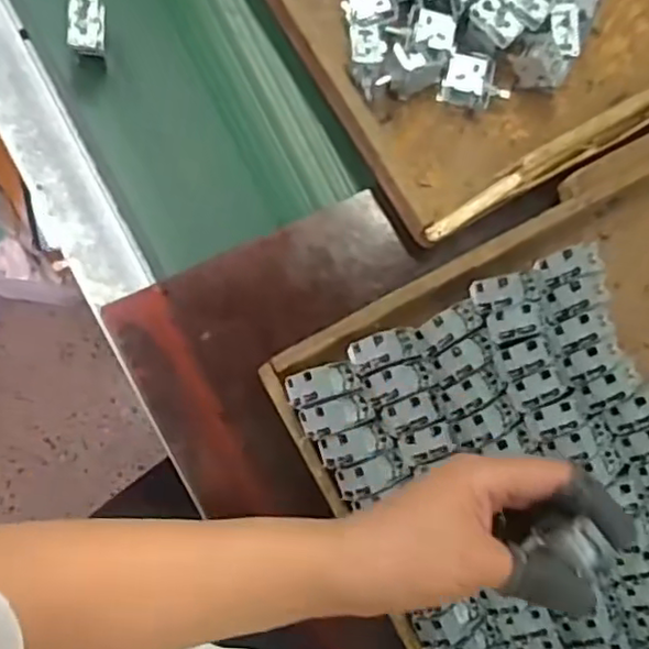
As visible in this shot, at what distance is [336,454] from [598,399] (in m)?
0.20

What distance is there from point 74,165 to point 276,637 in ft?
1.29

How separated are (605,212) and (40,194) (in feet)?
1.45

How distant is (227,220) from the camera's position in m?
0.59

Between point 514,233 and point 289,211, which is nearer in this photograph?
point 514,233

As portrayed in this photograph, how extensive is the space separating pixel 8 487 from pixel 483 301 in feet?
3.20

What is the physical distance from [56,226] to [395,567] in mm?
392

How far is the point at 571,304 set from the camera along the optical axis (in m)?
0.50

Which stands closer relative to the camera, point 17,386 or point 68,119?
point 68,119

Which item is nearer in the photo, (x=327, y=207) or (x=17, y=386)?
(x=327, y=207)

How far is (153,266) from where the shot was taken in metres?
0.57

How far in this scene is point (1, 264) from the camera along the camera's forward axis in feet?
3.21

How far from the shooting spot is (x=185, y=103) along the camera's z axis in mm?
598

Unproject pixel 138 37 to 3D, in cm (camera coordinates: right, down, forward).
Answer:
(-14.7, -22.2, 60.9)

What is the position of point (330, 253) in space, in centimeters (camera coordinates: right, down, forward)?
(0.7, -5.2, 57.7)

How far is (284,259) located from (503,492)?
11.77 inches

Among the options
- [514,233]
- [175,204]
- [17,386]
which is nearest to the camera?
[514,233]

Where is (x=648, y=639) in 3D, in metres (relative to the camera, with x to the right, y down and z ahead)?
(0.240, 0.233, 0.466)

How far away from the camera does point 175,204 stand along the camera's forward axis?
0.59 meters

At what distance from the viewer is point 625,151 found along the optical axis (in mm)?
580

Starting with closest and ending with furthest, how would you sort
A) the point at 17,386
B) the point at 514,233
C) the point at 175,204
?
the point at 514,233 < the point at 175,204 < the point at 17,386

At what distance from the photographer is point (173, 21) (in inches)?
23.98

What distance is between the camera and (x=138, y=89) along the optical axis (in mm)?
598
